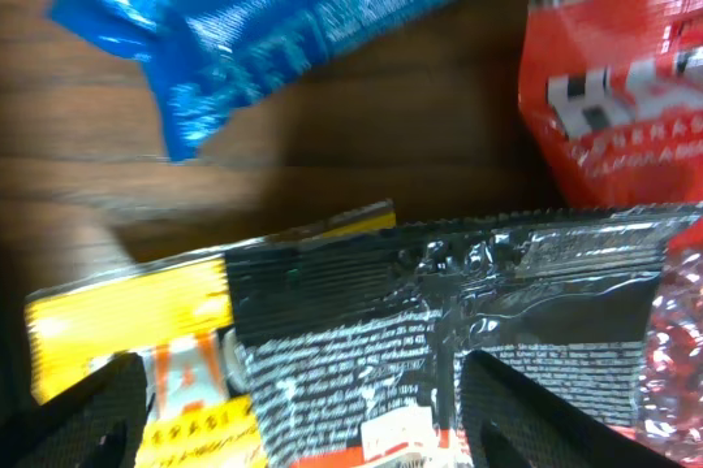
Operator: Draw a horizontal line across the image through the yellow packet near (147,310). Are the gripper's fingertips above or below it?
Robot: In the image, the gripper's fingertips are below the yellow packet near (147,310).
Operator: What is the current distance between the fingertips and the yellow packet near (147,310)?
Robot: It measures 5.4 centimetres.
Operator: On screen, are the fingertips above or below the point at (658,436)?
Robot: In the frame, the fingertips are above the point at (658,436).
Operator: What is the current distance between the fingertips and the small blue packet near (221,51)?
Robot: It measures 8.2 centimetres.
